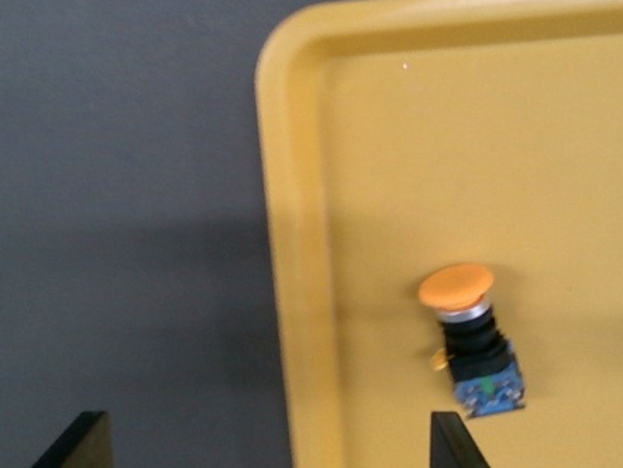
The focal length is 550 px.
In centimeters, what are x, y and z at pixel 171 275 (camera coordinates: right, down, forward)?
(-8.9, 2.6, 34.5)

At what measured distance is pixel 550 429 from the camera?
32.3 cm

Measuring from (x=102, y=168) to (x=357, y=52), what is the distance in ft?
0.557

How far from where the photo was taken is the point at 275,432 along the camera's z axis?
363 millimetres

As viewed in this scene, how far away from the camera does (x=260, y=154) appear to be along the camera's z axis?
311 millimetres

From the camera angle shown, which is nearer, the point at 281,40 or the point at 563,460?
the point at 281,40

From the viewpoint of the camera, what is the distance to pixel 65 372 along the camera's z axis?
385 mm

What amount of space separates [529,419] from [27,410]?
1.159ft

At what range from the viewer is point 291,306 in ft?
1.004

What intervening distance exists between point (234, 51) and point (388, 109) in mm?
90

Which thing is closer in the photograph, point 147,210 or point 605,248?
point 605,248

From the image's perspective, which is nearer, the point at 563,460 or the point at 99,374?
the point at 563,460

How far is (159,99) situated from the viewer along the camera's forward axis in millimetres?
314

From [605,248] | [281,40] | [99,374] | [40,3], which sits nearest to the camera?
[281,40]

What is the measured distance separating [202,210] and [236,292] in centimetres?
5.5

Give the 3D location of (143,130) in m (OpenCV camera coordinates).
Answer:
(-0.100, -0.062, 0.321)

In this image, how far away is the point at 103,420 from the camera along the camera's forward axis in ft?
0.476

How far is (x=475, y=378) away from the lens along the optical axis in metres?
0.290

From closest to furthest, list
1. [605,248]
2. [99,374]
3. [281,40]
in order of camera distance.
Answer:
[281,40] < [605,248] < [99,374]

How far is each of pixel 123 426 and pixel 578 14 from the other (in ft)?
1.233

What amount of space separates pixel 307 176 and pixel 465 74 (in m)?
0.095

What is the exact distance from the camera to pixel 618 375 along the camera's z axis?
306mm

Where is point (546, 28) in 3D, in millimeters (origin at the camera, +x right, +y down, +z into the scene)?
(108, -95, 255)
